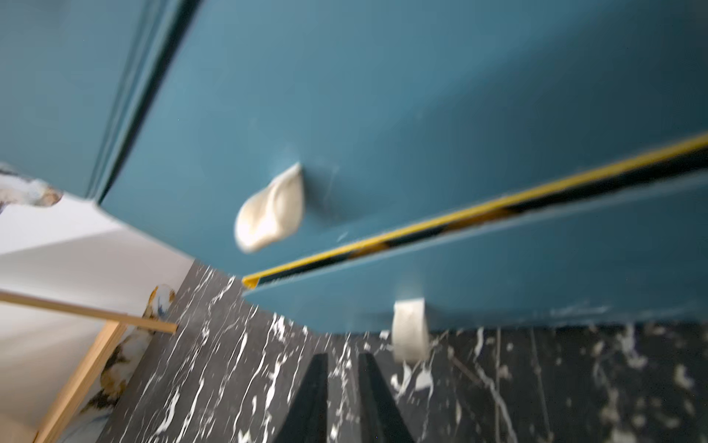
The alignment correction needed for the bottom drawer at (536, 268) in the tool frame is 5.9 cm right and 4.2 cm up.
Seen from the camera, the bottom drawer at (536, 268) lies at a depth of 7.6 cm.
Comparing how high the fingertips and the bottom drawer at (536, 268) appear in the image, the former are lower.
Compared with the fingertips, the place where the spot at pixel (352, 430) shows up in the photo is lower.
